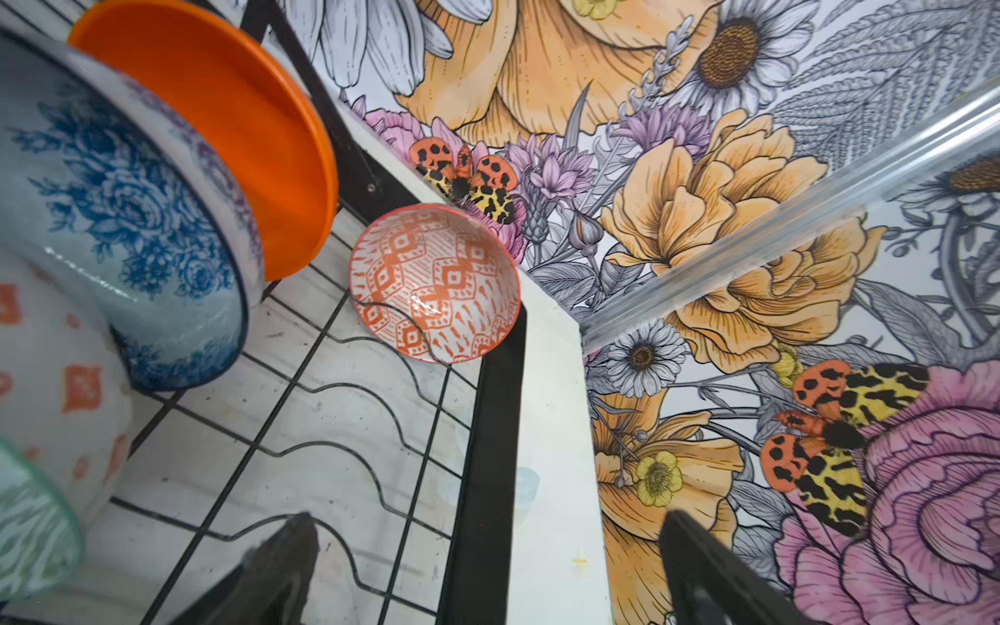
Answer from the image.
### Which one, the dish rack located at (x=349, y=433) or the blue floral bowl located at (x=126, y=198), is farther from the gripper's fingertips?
blue floral bowl

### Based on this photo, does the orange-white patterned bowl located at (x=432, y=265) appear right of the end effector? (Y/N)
N

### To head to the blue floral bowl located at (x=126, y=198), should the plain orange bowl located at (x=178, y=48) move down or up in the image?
down

